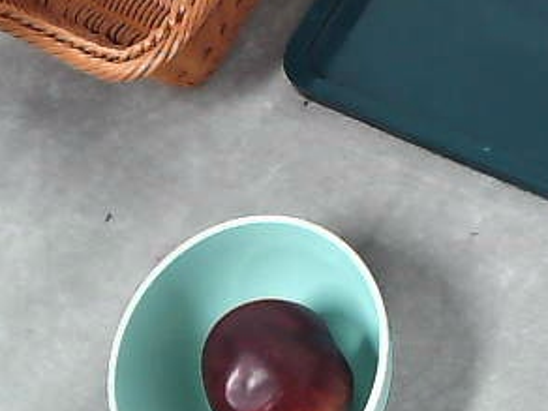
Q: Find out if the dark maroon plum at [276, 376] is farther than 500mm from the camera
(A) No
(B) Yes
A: (A) No
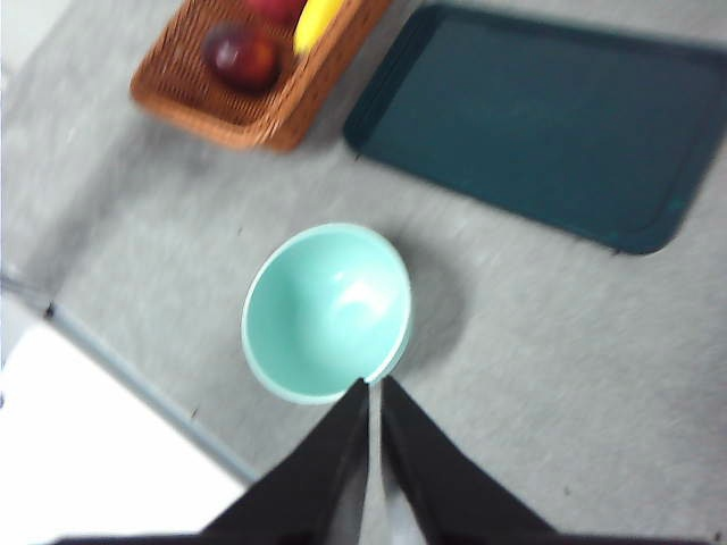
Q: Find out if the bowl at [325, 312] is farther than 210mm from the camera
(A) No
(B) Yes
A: (B) Yes
